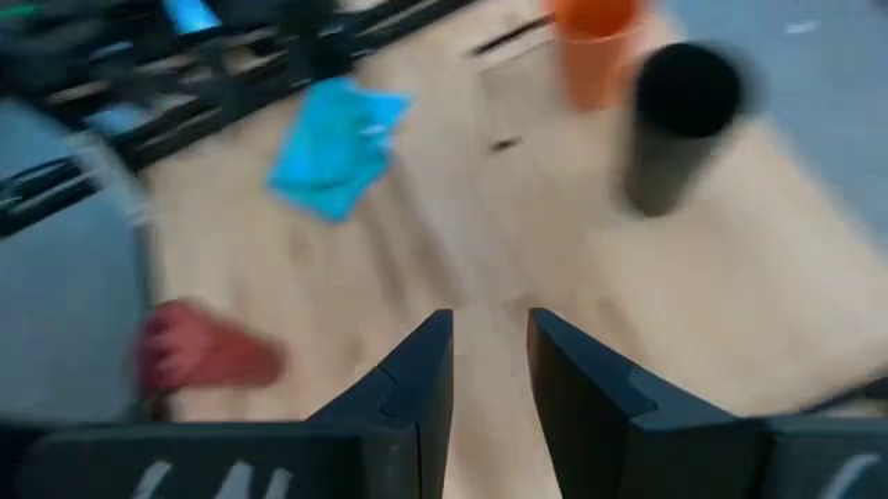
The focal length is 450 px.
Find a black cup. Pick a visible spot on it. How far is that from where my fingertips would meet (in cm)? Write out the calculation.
Where the fingertips would meet: pixel (496, 327), depth ≈ 10.9 cm
Black cup: pixel (688, 88), depth ≈ 31.7 cm
Ahead = object depth - fingertip depth = 31.7 - 10.9 = 20.8 cm
Right of the fingertips ≈ 15.7 cm
Down from the fingertips ≈ -13.4 cm
Straight-line distance = sqrt(ahead^2 + right^2 + down^2) = sqrt(20.8^2 + 15.7^2 + (-13.4)^2) = 29.3 cm
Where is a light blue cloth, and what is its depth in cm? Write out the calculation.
Position in the image: (330, 165)
Edges: (311, 210), (363, 91)
Size in pixels = sqrt((363 - 311)^2 + (210 - 91)^2) = 130 px
Physical size ≈ 20.2 cm
Depth = focal length * physical size / size in pixels = 450 * 20.2 / 130 = 69.9 cm
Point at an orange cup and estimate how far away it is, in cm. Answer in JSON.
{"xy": [597, 22], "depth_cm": 39.9}
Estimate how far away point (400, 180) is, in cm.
63.7
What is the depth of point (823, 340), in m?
0.459
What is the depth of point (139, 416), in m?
0.533
